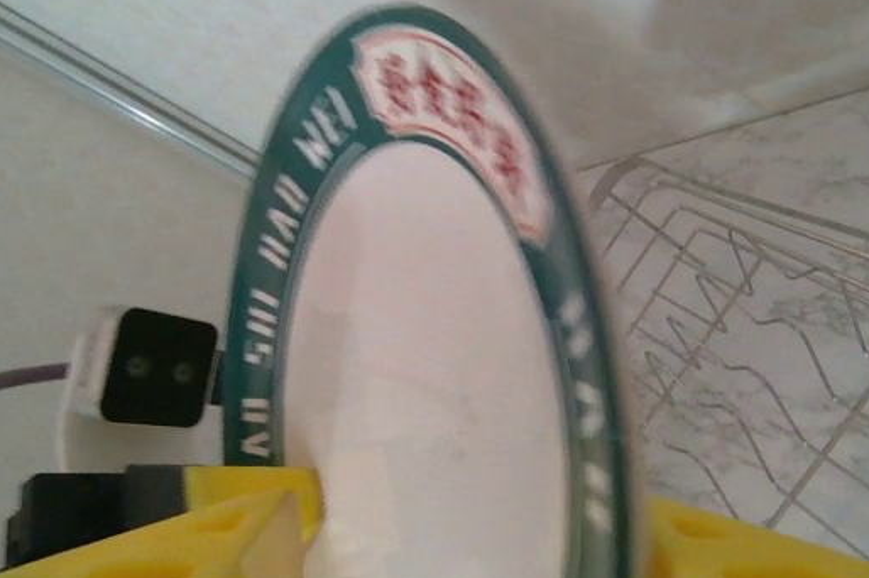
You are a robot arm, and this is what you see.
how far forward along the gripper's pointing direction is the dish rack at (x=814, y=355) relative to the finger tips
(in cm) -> 29.0 cm
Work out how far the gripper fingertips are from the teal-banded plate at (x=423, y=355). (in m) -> 0.049 m
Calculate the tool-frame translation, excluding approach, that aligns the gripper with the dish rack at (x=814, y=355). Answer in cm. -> right 22.3 cm; down 15.2 cm
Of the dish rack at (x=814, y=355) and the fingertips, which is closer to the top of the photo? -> the dish rack at (x=814, y=355)
